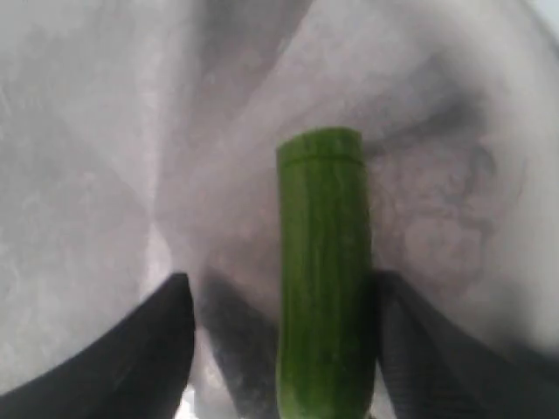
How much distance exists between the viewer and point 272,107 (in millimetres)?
133

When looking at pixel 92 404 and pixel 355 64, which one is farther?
pixel 355 64

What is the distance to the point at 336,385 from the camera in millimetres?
103

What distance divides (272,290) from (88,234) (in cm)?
6.0

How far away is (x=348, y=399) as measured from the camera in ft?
0.338

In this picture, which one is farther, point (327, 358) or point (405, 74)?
point (405, 74)

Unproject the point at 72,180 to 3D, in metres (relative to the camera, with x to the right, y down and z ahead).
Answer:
(-0.066, -0.003, 0.139)

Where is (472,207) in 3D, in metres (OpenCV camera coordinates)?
(0.054, 0.005, 0.122)

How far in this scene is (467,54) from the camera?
0.128m

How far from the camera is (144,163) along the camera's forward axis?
0.136 metres

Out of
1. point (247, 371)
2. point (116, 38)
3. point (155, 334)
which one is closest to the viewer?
point (155, 334)

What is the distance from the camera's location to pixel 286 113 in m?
0.132

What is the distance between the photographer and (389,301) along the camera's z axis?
0.360 ft

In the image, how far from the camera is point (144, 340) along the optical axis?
8.9cm

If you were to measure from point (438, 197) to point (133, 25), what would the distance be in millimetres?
115

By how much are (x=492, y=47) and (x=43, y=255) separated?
0.149 metres

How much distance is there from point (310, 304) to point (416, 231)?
38 mm
